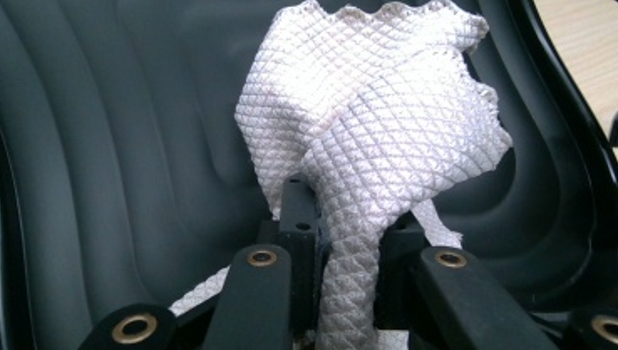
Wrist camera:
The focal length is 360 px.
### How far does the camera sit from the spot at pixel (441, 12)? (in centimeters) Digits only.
11.2

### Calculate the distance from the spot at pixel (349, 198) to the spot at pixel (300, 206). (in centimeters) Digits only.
1.2

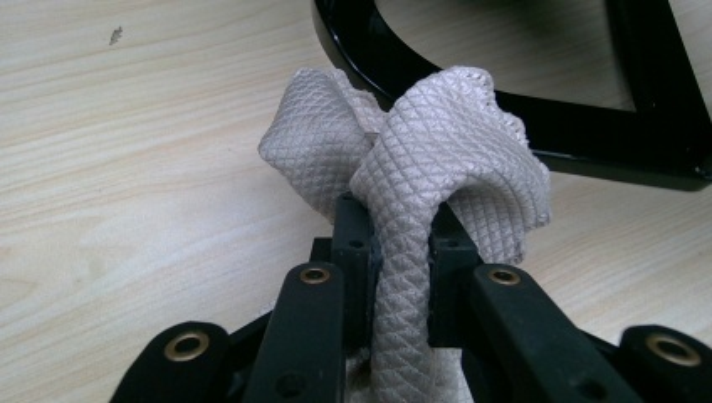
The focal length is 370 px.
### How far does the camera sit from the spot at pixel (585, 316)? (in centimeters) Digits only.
16.3

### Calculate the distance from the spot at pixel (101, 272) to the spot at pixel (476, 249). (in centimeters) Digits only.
16.5

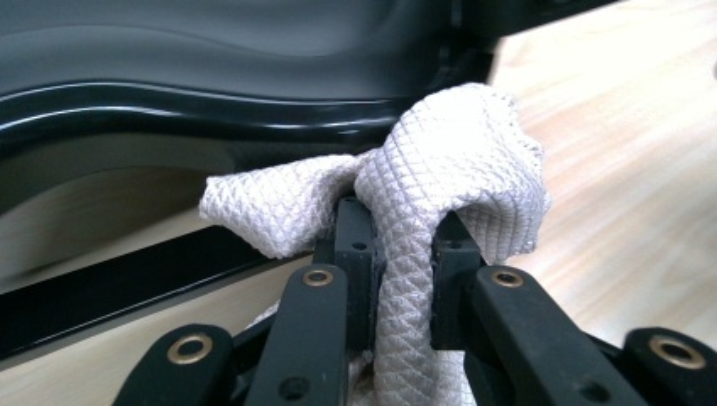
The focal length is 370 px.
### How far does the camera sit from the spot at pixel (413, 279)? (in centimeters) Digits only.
8.2

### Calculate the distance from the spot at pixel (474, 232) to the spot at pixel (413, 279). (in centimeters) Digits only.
2.5

